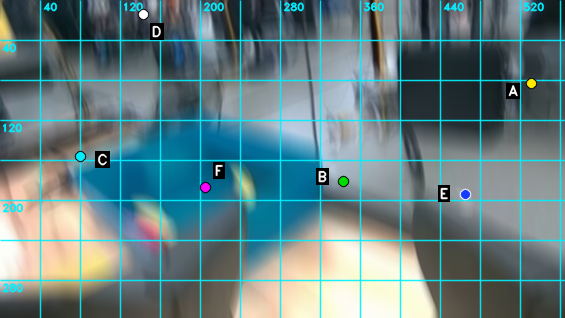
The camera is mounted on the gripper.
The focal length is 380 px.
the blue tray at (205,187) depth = 0.51 m
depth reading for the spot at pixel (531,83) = 2.35 m
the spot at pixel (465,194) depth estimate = 1.87 m
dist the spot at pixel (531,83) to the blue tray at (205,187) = 2.55 m
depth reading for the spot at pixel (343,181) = 2.17 m
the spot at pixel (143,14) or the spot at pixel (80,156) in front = The spot at pixel (80,156)
